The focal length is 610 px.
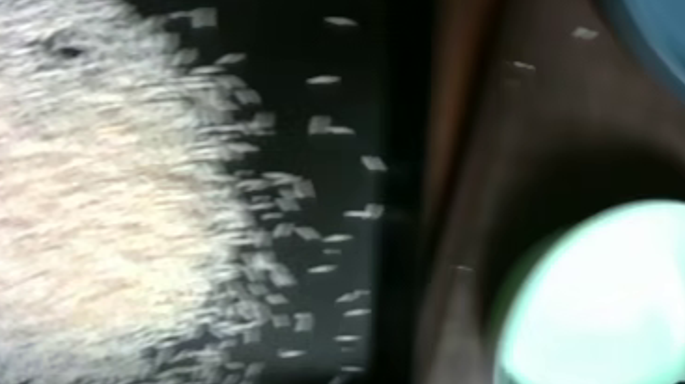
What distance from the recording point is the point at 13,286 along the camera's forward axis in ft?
0.733

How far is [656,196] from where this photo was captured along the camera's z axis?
24.8 centimetres

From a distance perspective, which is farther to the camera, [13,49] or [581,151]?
[581,151]

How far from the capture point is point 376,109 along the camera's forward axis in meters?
0.234

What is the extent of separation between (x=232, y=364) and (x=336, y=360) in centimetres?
3.9

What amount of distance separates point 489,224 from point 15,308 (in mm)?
173

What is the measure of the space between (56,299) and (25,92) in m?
0.071

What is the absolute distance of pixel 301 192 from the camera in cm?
23.2

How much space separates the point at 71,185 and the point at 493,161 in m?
0.154

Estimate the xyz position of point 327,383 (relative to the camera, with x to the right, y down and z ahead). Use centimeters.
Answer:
(-0.5, 7.4, 23.6)

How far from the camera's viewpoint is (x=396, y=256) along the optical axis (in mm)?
232

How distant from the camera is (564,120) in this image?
24.3 centimetres

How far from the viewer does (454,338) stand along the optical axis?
9.47 inches

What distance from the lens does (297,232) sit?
233mm

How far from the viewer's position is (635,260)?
0.241 m

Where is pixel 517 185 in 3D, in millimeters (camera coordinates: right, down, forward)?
(72, -3, 241)

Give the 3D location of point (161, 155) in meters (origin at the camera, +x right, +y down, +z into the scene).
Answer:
(-0.063, -0.013, 0.226)

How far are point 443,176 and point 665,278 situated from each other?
0.108 metres

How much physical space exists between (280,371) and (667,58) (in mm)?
181
